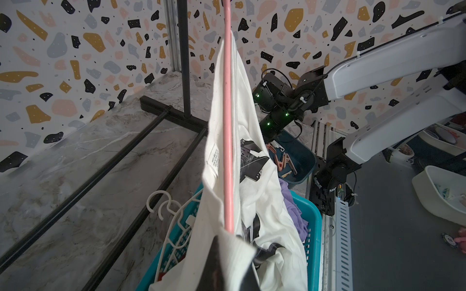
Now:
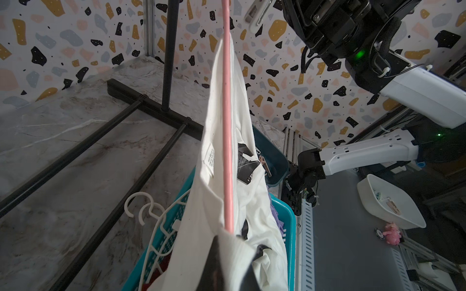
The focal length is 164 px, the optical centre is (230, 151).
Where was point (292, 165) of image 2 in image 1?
[322, 160]
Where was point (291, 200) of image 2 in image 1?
[321, 199]
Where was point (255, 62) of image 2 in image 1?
[273, 57]
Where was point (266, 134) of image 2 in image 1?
[291, 130]
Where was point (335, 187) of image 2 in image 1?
[381, 184]
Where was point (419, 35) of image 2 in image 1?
out of view
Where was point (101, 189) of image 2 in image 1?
[135, 190]
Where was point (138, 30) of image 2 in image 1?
[164, 50]
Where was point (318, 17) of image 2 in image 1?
moved
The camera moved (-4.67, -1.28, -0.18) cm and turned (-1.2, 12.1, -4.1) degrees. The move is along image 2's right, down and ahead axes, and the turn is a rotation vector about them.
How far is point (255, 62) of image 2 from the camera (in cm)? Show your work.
In image 1: (273, 57)
Lens distortion: small, but non-square pixels can throw off triangulation
Depth ≈ 67.2 cm
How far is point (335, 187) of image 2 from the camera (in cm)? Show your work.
In image 1: (381, 184)
Lens distortion: small
Without the rotation = (381, 184) rotated by (1.2, -12.1, 4.1) degrees = (324, 184)
Parallax in x = 324 − 335 = -11 px
Pixels from centre = 324 − 230 = 94 px
Depth = (focal length × move right − pixels from centre × move ahead) ÷ parallax = (164 × (-4.67) − 94 × (-0.18)) ÷ (-11) = (-765.88 − (-16.92)) ÷ (-11) = -748.96 ÷ (-11) = 68.1 cm
